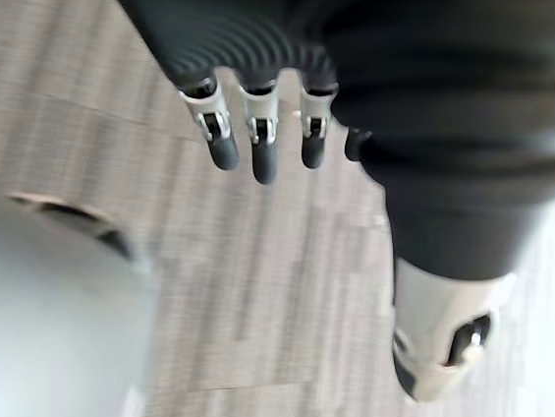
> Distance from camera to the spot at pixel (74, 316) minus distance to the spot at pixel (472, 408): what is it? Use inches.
Approximately -33.0 inches.
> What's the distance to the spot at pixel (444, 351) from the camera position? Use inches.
Approximately 2.9 inches.
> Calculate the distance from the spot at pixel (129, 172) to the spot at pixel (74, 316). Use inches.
Approximately 18.5 inches.
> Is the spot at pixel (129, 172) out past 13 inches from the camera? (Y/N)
Y.
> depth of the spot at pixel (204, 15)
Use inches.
Approximately 2.8 inches.
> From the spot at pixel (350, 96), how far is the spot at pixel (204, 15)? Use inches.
Approximately 1.5 inches.
